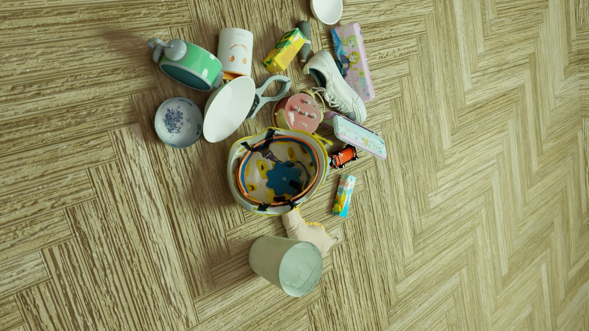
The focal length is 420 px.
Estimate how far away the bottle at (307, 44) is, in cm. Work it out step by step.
Edge pixels: (303, 20), (304, 64)
Actual span ~ 11.9 cm
Span in the image = sqrt((304 - 303)**2 + (64 - 20)**2) = 44 px
Distance = focal length * actual span / span in the image = 420 * 11.9 / 44 = 113.6 cm
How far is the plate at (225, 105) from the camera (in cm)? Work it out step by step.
Edge pixels: (251, 77), (204, 138)
Actual span ~ 17.6 cm
Span in the image = sqrt((251 - 204)**2 + (138 - 77)**2) = 77 px
Distance = focal length * actual span / span in the image = 420 * 17.6 / 77 = 96.0 cm
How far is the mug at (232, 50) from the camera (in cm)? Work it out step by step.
Edge pixels: (232, 27), (232, 79)
Actual span ~ 12.3 cm
Span in the image = 79 - 27 = 52 px
Distance = focal length * actual span / span in the image = 420 * 12.3 / 52 = 99.3 cm
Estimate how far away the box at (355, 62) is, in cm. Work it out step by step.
Edge pixels: (347, 24), (364, 102)
Actual span ~ 23.8 cm
Span in the image = sqrt((364 - 347)**2 + (102 - 24)**2) = 80 px
Distance = focal length * actual span / span in the image = 420 * 23.8 / 80 = 125.0 cm
